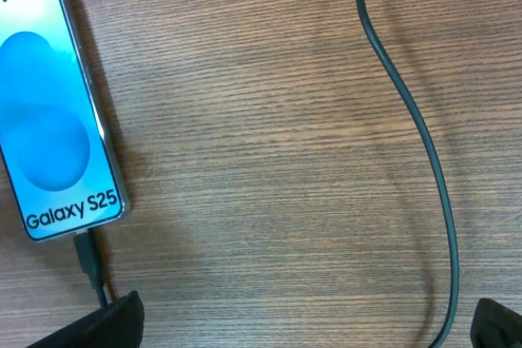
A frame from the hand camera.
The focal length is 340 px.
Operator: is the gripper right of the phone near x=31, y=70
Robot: yep
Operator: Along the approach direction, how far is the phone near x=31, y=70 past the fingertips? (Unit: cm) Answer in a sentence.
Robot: The along-axis distance from the fingertips to the phone near x=31, y=70 works out to 13.5 cm.
